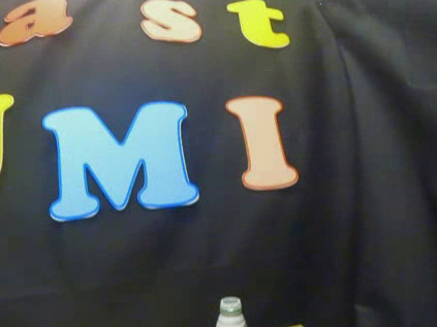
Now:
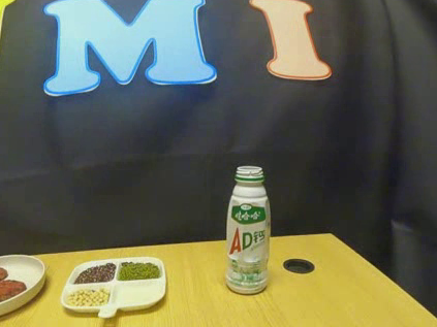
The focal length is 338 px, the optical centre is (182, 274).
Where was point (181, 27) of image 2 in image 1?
[167, 144]
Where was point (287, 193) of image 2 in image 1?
[261, 296]
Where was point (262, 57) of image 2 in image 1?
[238, 169]
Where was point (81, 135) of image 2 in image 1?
[85, 256]
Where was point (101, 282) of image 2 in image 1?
out of view
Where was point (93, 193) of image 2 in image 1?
[99, 306]
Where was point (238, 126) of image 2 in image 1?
[218, 240]
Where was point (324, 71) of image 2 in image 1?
[292, 176]
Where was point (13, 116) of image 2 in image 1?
[23, 235]
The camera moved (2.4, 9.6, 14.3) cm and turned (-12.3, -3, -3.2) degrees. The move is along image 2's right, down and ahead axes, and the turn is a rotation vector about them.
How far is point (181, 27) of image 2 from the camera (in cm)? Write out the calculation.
Same point in image 1: (167, 144)
Lens distortion: too large to triangulate
Depth by eye: about 52.1 cm
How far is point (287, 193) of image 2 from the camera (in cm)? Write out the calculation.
Same point in image 1: (261, 296)
Lens distortion: too large to triangulate
Depth by eye: about 71.7 cm
